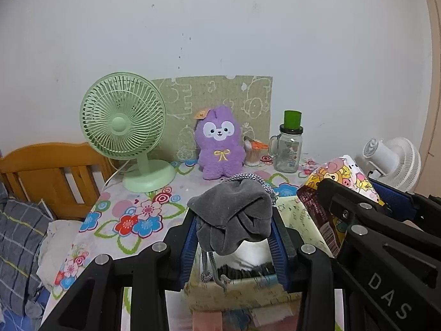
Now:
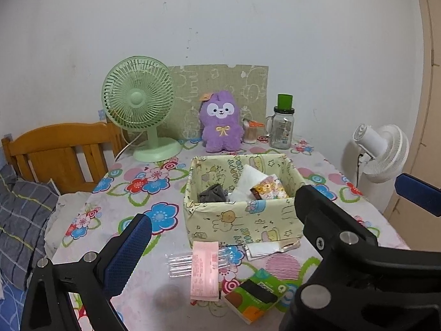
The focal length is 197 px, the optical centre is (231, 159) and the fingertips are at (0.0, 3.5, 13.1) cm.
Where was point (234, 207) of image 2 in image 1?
[239, 286]
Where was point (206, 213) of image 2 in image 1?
[207, 293]
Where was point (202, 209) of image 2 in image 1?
[203, 289]
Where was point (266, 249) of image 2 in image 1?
[275, 315]
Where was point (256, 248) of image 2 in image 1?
[264, 314]
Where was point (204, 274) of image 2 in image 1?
out of view
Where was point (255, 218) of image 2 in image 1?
[264, 291]
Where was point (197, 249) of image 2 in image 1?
[198, 321]
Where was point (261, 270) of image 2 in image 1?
out of view
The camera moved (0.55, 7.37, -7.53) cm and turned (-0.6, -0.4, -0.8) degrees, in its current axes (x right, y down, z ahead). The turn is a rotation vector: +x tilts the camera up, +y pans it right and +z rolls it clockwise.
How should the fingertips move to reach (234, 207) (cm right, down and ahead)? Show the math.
Same point in image 1: (239, 286)
Lens distortion: too large to triangulate
Depth by eye ≈ 25.9 cm
Right of the camera = (x - centre x) * depth / focal length = (234 - 231) * 25.9 / 197 = 0.4 cm
Down from the camera = (y - centre y) * depth / focal length = (207 - 159) * 25.9 / 197 = 6.3 cm
Offset = (right, down, depth) - fingertips = (0.4, 6.3, 25.9) - (0.0, 3.5, 13.1) = (0.4, 2.8, 12.8) cm
Between the fingers? no
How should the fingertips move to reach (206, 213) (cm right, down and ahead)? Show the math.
Same point in image 1: (207, 293)
Lens distortion: too large to triangulate
Depth by eye ≈ 25.9 cm
Right of the camera ≈ -3.5 cm
Down from the camera ≈ 7.4 cm
Offset = (right, down, depth) - fingertips = (-3.5, 7.4, 25.9) - (0.0, 3.5, 13.1) = (-3.5, 3.9, 12.8) cm
Between the fingers? no
